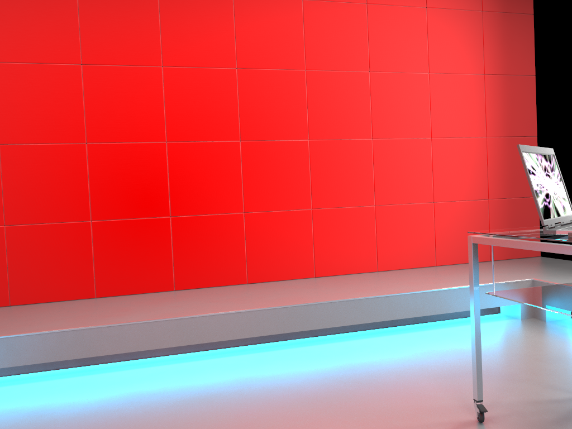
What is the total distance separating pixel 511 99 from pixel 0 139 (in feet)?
12.3

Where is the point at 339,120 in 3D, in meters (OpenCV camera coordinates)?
(0.39, -0.69, 3.63)

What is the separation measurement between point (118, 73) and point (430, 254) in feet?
8.57

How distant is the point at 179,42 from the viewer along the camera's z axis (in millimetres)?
3312

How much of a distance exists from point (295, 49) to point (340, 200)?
113cm

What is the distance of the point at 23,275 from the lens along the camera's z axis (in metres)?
3.09

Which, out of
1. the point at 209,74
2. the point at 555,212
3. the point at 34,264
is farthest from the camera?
the point at 209,74

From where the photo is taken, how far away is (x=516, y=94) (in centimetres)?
404

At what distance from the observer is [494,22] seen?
397 centimetres

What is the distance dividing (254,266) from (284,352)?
90cm

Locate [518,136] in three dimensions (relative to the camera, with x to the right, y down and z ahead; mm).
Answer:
(1900, -638, 4055)

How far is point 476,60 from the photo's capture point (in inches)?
155

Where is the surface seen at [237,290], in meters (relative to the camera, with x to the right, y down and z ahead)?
(-0.32, 0.50, 3.24)

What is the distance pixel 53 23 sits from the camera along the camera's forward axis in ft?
10.2

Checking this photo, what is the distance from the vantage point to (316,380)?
2.27m

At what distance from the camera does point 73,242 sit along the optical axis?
3.16m

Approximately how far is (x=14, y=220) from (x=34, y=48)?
1073 millimetres

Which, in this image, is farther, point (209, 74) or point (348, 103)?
point (348, 103)

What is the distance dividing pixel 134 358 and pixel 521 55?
12.2 ft

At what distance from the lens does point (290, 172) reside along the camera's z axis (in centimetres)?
354

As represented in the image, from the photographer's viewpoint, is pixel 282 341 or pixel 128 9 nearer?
pixel 282 341

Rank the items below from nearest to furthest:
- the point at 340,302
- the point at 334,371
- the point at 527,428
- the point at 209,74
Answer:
the point at 527,428 → the point at 334,371 → the point at 340,302 → the point at 209,74
